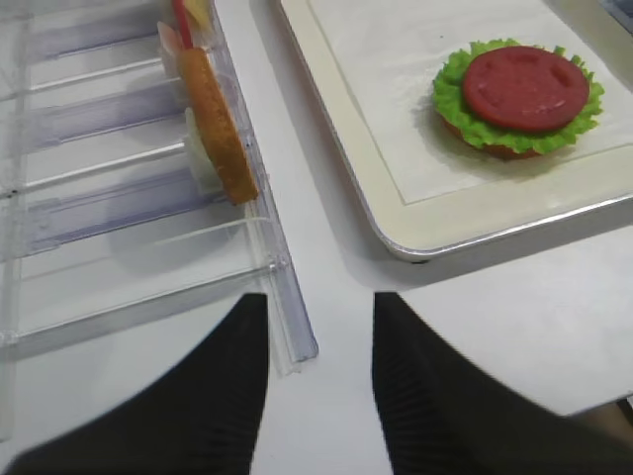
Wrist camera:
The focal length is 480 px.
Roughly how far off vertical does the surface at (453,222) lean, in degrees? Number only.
88

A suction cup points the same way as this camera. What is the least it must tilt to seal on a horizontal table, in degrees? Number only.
30

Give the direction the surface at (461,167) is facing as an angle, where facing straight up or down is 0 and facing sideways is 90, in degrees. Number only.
2

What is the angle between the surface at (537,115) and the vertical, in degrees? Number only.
87

